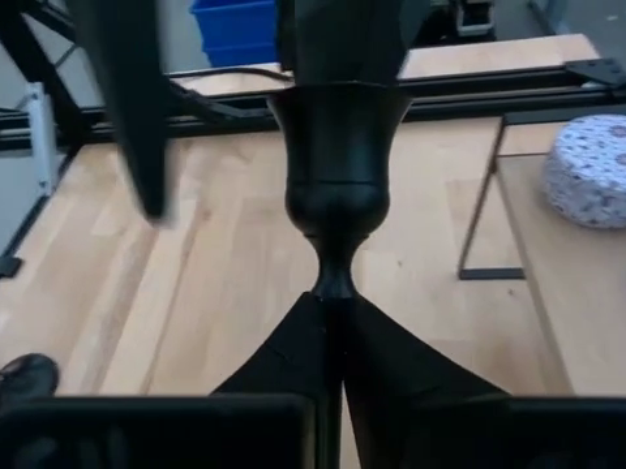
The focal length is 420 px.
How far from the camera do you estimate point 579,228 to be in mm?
248

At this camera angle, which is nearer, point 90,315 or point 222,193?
point 90,315

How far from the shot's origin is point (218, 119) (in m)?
0.586

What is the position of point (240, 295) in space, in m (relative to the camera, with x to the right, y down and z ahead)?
(-0.074, 0.061, 0.422)

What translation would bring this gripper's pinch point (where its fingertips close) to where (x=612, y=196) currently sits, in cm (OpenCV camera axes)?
(14.7, -3.8, 11.1)

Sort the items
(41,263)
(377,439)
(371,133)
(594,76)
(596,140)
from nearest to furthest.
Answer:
1. (377,439)
2. (371,133)
3. (596,140)
4. (41,263)
5. (594,76)

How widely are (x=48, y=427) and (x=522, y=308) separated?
0.407 meters

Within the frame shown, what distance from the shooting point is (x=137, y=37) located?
0.064 m

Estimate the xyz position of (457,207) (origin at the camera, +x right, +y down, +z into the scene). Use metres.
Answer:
(0.154, -0.029, 0.465)

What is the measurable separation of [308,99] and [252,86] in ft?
2.051

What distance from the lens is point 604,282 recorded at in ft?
0.740

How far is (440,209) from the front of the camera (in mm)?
467

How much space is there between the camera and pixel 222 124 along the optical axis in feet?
1.942

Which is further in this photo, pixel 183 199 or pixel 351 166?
pixel 183 199

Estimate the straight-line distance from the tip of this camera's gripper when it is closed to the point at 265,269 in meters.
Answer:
0.336

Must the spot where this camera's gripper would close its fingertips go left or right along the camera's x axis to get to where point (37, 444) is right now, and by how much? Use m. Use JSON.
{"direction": "left", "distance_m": 0.027}

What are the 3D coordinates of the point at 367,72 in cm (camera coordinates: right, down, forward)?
(1.1, -3.4, 8.9)

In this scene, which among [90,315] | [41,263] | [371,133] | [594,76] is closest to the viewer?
[371,133]

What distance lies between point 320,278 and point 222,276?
355 mm

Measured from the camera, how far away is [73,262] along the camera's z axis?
47.7 cm

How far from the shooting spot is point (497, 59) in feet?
2.048

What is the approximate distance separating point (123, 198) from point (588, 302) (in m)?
0.512

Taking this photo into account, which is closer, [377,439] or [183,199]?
[377,439]

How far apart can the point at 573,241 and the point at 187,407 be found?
10.26 inches

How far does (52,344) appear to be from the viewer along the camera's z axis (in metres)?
0.408

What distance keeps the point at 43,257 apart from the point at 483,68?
2.094 feet

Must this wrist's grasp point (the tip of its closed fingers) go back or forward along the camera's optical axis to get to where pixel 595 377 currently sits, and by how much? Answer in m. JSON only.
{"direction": "forward", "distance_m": 0.086}
